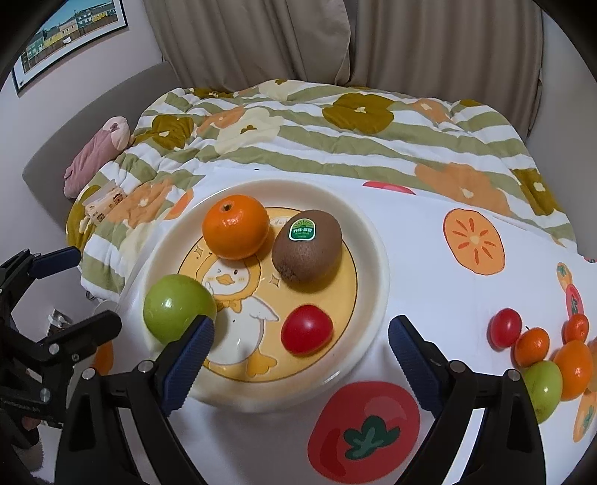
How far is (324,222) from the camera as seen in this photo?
0.163 meters

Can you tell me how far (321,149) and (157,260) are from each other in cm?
56.0

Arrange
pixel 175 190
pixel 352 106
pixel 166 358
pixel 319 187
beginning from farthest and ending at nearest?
pixel 352 106 → pixel 175 190 → pixel 319 187 → pixel 166 358

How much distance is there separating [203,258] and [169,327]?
9.0cm

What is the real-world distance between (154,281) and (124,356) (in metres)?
0.089

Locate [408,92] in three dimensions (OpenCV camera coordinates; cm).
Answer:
(55.4, -82.0, 83.9)

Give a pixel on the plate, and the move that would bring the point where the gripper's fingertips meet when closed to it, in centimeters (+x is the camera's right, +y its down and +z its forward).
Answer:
(377,261), offset (5.3, -3.2, 2.2)

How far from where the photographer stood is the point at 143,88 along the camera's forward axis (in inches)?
29.98

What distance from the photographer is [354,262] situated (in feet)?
0.580

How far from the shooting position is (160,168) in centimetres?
68.2

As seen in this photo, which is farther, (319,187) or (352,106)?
(352,106)

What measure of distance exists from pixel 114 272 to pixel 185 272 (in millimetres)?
519

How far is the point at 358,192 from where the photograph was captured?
0.239 metres

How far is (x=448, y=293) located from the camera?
0.528 ft

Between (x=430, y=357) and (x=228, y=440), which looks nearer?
(x=430, y=357)

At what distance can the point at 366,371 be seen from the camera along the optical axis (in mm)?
141

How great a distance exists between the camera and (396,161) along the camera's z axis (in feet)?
1.702

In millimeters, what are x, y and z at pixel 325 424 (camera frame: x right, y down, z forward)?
(18, 115, 124)
